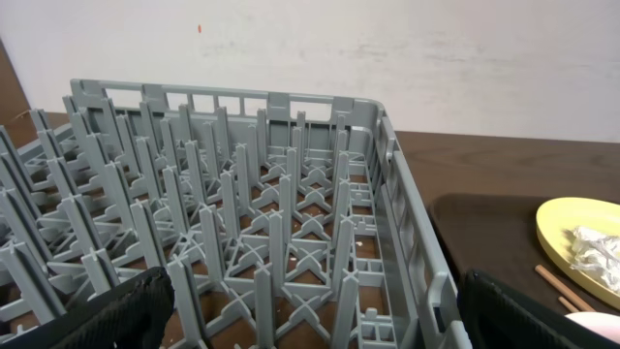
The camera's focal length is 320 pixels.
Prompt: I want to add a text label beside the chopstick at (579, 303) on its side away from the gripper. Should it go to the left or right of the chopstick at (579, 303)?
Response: right

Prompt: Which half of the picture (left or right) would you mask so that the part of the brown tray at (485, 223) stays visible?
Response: left

